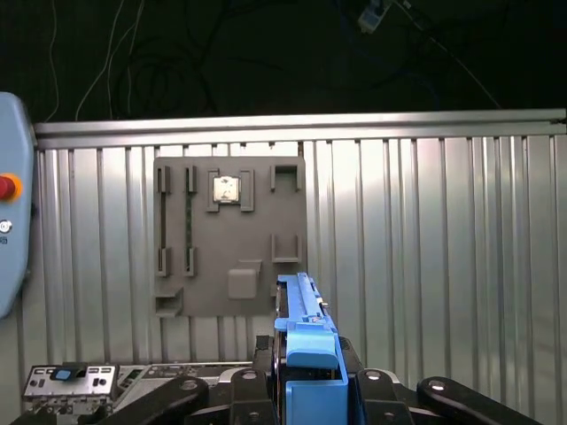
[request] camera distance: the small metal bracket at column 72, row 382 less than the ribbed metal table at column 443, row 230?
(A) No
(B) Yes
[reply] (B) Yes
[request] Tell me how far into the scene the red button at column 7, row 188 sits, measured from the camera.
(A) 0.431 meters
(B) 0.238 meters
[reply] (A) 0.431 meters
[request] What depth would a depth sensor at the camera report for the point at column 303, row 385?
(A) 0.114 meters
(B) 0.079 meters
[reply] (A) 0.114 meters
